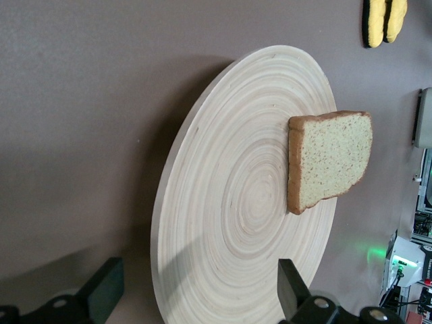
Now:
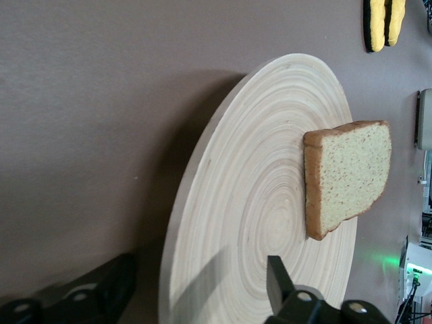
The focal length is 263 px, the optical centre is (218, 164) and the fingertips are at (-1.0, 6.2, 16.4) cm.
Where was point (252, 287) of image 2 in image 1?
[233, 246]
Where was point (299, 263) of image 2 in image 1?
[278, 234]
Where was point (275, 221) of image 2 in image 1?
[258, 192]
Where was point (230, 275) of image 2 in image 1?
[213, 231]
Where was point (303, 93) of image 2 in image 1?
[288, 81]
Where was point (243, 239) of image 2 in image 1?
[226, 203]
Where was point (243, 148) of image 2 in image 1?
[229, 124]
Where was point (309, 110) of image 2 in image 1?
[295, 97]
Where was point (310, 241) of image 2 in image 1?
[290, 216]
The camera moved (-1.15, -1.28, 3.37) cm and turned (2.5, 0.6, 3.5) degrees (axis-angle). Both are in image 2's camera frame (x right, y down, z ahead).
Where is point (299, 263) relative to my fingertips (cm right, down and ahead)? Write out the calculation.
In image 1: (278, 234)
Lens distortion: small
Without the rotation = (278, 234) rotated by (-2.5, -0.6, -3.5) degrees = (280, 242)
Parallax in y = 242 − 263 = -21 px
Pixels from centre = 242 − 164 = 78 px
Depth = (focal length × move down − pixels from centre × move ahead) ÷ parallax = (263 × (-1.28) − 78 × 3.37) ÷ (-21) = (-336.64 − 262.86) ÷ (-21) = -599.5 ÷ (-21) = 28.5 cm
Right of the camera = (x − centre x) × depth ÷ focal length = (299 − 218) × 28.5 ÷ 263 = 8.8 cm
Down from the camera = (y − centre y) × depth ÷ focal length = (263 − 164) × 28.5 ÷ 263 = 10.7 cm
From the fingertips = (right, down, depth) − fingertips = (8.8, 10.7, 28.5) − (-1.0, 6.2, 16.4) = (9.8, 4.5, 12.1) cm
Between the fingers? no
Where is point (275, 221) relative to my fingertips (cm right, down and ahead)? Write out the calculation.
In image 1: (258, 192)
Lens distortion: small
Without the rotation = (258, 192) rotated by (-2.5, -0.6, -3.5) degrees = (257, 201)
Parallax in y = 201 − 221 = -20 px
Pixels from centre = 201 − 164 = 37 px
Depth = (focal length × move down − pixels from centre × move ahead) ÷ parallax = (263 × (-1.28) − 37 × 3.37) ÷ (-20) = (-336.64 − 124.69) ÷ (-20) = -461.33 ÷ (-20) = 23.1 cm
Right of the camera = (x − centre x) × depth ÷ focal length = (275 − 218) × 23.1 ÷ 263 = 5.0 cm
Down from the camera = (y − centre y) × depth ÷ focal length = (221 − 164) × 23.1 ÷ 263 = 5.0 cm
From the fingertips = (right, down, depth) − fingertips = (5.0, 5.0, 23.1) − (-1.0, 6.2, 16.4) = (6.0, -1.2, 6.7) cm
Between the fingers? no
